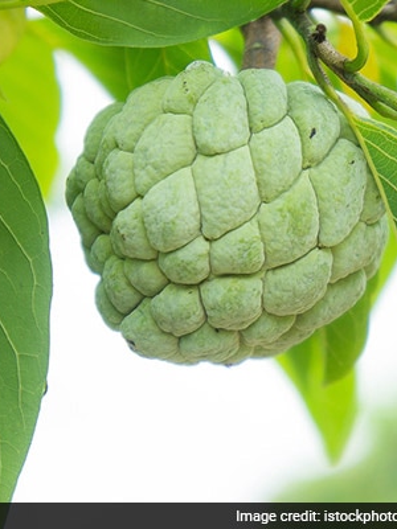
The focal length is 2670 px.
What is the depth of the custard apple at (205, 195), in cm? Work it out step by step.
Opposite edges: (69, 211), (385, 211)
Actual span ≈ 7.1 cm
Apparent span = 385 - 69 = 316 px
Depth = focal length * actual span / apparent span = 2670 * 7.1 / 316 = 60.0 cm
